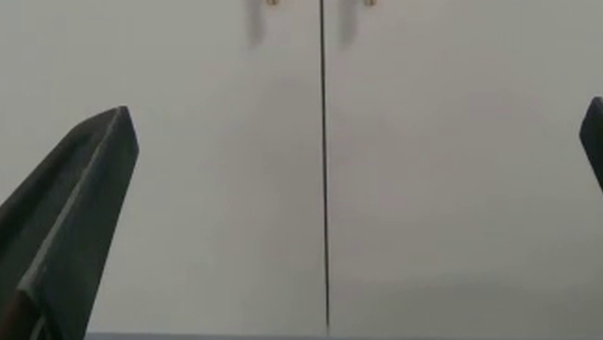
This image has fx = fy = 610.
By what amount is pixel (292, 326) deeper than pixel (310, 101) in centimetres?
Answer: Around 19.3cm
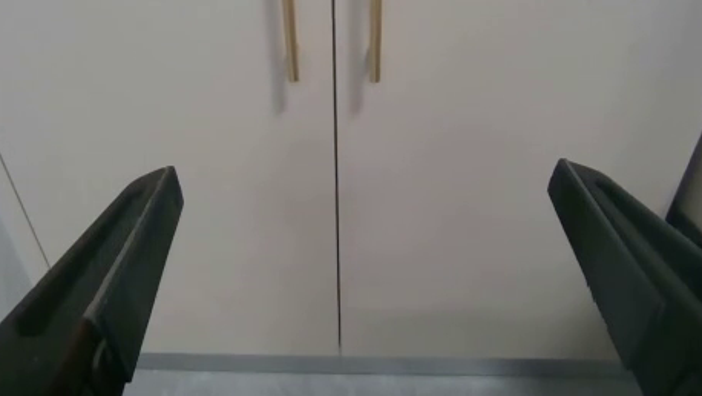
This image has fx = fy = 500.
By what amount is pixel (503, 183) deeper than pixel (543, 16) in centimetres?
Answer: Around 10.4cm
